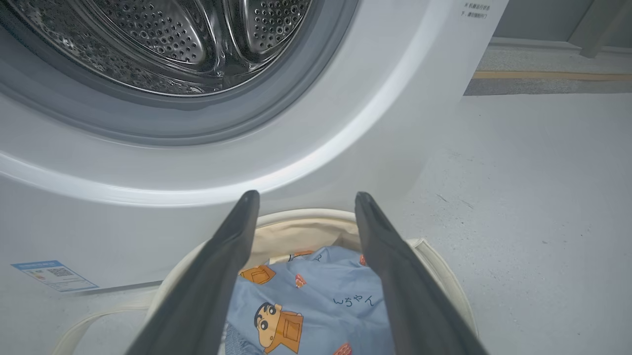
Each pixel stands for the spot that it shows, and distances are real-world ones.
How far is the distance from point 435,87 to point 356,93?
0.086 meters

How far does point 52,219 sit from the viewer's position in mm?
278

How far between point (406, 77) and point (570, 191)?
0.921 metres

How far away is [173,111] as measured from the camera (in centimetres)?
26.5

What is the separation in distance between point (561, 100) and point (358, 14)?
1.724 metres

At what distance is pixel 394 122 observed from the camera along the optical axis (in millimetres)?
283

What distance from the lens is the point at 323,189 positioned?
345 millimetres

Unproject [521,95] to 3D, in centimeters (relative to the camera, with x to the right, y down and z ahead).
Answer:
(110.8, -50.8, 125.6)

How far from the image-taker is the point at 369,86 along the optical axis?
263 millimetres

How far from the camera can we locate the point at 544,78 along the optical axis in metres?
1.240

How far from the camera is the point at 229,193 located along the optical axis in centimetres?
32.2

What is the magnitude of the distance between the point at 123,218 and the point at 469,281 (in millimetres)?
659

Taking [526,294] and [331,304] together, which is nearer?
[331,304]

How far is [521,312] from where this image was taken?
1.607 feet

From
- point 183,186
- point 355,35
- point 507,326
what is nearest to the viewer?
point 355,35

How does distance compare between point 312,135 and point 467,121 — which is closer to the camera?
point 312,135

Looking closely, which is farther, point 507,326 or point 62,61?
point 507,326

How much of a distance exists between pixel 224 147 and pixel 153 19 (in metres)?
0.431

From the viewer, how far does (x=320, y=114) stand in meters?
0.280

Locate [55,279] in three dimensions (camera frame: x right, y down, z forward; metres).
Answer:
(-0.439, 0.153, 0.374)

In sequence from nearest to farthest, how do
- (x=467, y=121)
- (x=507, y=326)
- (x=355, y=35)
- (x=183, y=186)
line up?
(x=355, y=35) → (x=183, y=186) → (x=507, y=326) → (x=467, y=121)

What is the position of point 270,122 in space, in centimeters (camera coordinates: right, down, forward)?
(-5.2, -7.6, 27.2)

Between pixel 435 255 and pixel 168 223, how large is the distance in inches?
15.83
